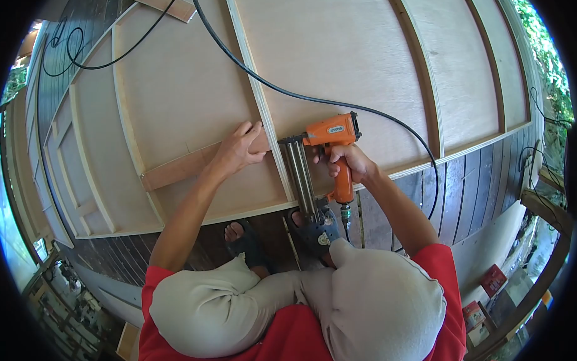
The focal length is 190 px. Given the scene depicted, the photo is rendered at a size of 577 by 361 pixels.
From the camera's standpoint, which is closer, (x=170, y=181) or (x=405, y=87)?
(x=405, y=87)

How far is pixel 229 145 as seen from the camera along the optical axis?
365mm

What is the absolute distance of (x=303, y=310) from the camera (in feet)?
0.83

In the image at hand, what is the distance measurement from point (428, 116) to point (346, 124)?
0.877 feet

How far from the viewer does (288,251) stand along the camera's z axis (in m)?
0.57

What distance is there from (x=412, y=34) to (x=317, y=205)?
1.721 feet

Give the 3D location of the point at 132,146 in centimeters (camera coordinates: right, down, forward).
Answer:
(-48.4, -9.8, 44.2)

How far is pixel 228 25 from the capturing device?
336 millimetres

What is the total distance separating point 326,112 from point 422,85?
0.920ft

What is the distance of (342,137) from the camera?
1.221 feet

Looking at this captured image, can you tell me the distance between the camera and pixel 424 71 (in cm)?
34.5

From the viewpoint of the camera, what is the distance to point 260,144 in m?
0.42

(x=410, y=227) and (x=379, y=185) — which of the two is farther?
(x=379, y=185)

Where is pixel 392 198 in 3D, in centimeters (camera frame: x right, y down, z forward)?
(20.3, 3.8, 33.2)

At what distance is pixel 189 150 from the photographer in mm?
458

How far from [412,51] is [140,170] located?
854 millimetres

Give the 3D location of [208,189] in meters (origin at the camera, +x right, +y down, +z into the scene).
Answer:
(-0.153, 0.018, 0.343)

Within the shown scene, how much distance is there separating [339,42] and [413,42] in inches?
8.32

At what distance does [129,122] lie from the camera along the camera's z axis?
0.42 meters

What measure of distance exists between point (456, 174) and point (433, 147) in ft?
0.57

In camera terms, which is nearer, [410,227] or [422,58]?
[410,227]
